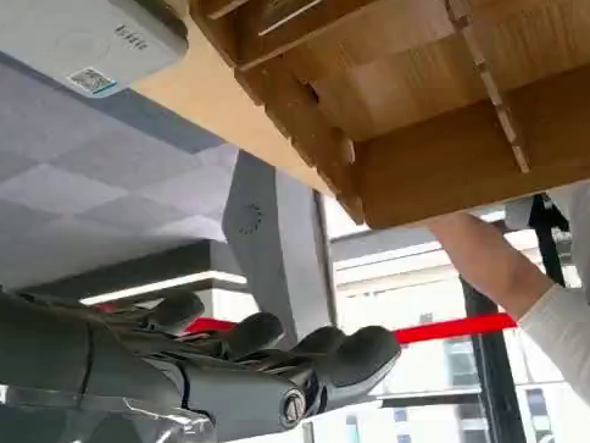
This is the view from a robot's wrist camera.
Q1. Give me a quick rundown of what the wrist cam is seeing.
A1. A dark robotic hand reaches in from the lower left, below a wooden structure with divided compartments. A person's forearm with a light sleeve comes in from the right, and there are bright windows behind. A white item with a QR code sits at the upper left, and a red strip runs across the background.

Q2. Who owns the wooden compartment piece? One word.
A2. Unknown

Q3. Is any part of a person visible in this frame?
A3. Yes, a forearm.

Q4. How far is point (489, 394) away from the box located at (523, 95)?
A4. Roughly 339.3 centimeters.

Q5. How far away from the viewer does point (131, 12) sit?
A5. Estimated at 27.5 centimeters.

